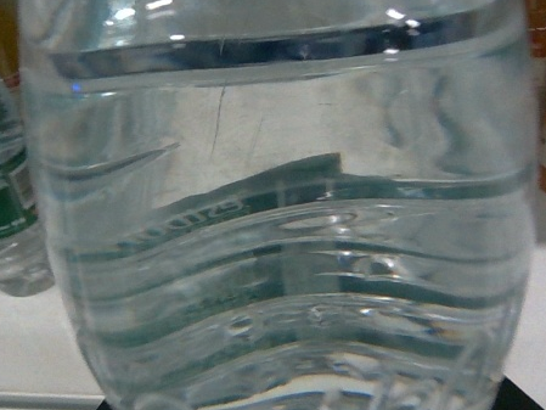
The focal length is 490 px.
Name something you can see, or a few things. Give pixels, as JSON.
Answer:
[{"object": "clear ribbed water bottle", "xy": [270, 192]}]

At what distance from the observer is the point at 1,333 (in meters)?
0.341

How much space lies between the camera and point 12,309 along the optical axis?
0.359 meters

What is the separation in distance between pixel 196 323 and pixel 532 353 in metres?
0.300

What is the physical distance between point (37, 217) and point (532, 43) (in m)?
0.420

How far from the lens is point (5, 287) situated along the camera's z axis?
364 millimetres

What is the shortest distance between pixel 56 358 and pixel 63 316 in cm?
3.6

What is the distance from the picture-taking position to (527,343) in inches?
12.63

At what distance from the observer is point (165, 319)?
3.35 inches

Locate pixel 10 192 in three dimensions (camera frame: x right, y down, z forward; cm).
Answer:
(-17.5, -0.8, 31.3)

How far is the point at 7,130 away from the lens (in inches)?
11.78

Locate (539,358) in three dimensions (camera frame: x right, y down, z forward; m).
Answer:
(0.165, 0.095, 0.314)

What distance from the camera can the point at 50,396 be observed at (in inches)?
11.92

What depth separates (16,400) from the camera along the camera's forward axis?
1.000 feet
